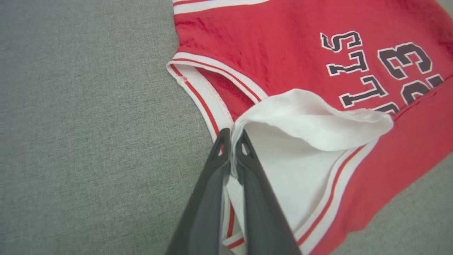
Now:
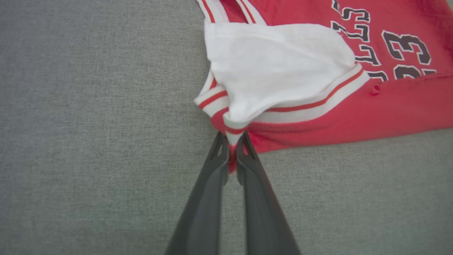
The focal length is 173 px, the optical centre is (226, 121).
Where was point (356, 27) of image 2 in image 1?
[350, 56]
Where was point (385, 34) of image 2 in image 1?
[380, 53]
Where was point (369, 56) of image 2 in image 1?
[374, 87]
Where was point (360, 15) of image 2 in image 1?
[351, 40]
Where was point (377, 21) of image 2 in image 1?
[369, 40]
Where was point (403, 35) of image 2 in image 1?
[398, 46]
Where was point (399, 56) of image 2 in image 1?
[401, 75]
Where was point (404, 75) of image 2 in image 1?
[412, 95]
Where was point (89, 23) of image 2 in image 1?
[68, 153]
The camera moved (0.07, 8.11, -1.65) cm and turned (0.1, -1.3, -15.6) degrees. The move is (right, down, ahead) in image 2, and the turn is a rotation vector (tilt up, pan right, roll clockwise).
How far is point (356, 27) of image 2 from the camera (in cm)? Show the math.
Same point in image 1: (350, 56)
Lens distortion: small
With the camera's turn undone = (350, 56) rotated by (-0.1, 1.3, 15.6) degrees = (369, 92)
Parallax in y = 92 - 27 = 65 px
Pixels from centre = 92 - 121 = -29 px
Depth = (focal length * move down - pixels from centre * move ahead) / parallax = (173 * 8.11 - (-29) * (-1.65)) / 65 = (1403.03 - 47.85) / 65 = 1355.18 / 65 = 20.8 cm
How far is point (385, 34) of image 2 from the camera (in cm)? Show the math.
Same point in image 1: (380, 53)
Lens distortion: too large to triangulate
Estimated depth ~ 20.4 cm
